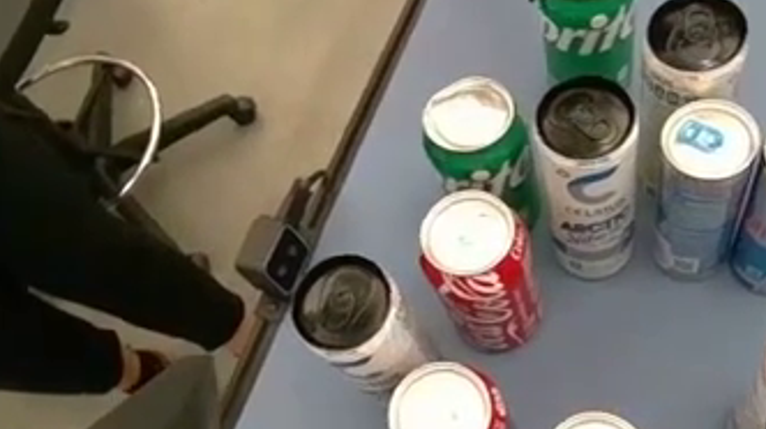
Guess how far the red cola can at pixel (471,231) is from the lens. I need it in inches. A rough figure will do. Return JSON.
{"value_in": 17}
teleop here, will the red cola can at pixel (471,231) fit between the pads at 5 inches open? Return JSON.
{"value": true}
